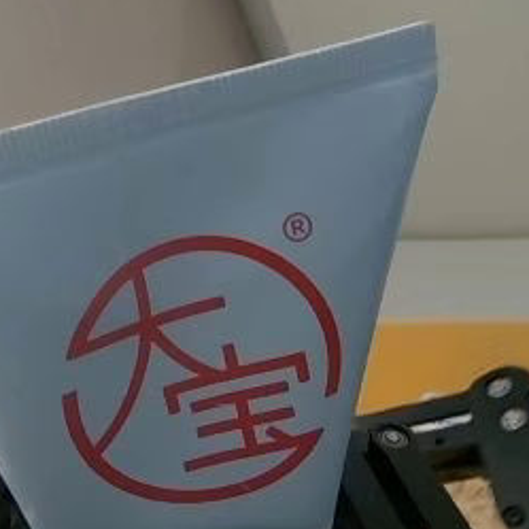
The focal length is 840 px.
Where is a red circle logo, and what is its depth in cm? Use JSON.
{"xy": [202, 428], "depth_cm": 11.0}
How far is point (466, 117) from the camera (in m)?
0.735
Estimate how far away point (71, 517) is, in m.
0.116
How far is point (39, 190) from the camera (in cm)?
9.2
